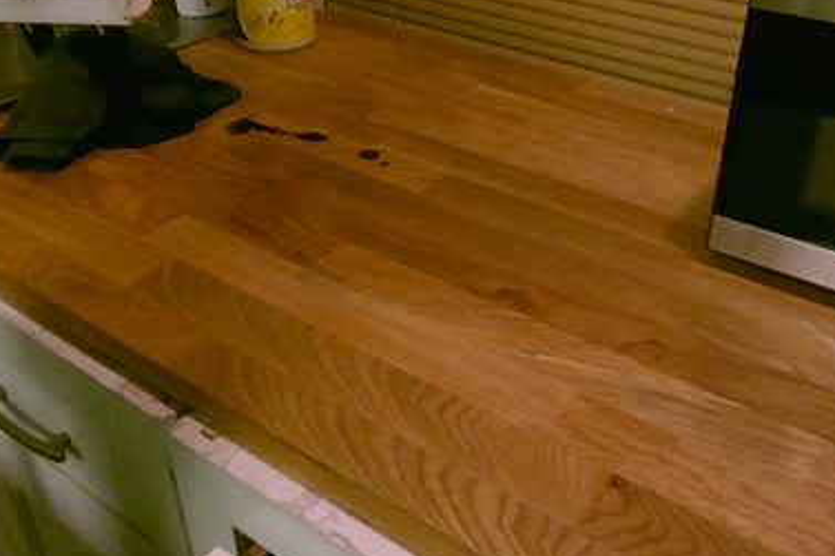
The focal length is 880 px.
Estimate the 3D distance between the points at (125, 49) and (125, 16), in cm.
6.7
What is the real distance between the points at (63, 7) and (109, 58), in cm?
6.3
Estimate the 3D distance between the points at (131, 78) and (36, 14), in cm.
10.7
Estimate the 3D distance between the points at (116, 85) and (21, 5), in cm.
11.7
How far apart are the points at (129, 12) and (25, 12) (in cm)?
13.1
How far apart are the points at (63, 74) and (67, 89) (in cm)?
1.7
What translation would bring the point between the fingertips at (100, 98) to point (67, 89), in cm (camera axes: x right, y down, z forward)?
-3.8, -1.0, 0.5
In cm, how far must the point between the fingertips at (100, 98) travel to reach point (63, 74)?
4.7
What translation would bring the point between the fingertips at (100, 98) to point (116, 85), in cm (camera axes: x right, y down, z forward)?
3.1, -0.9, -3.8
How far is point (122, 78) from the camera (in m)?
0.896
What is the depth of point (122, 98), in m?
0.906
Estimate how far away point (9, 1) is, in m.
0.873
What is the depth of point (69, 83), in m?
0.943
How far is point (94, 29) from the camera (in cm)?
86.3
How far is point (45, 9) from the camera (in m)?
0.862
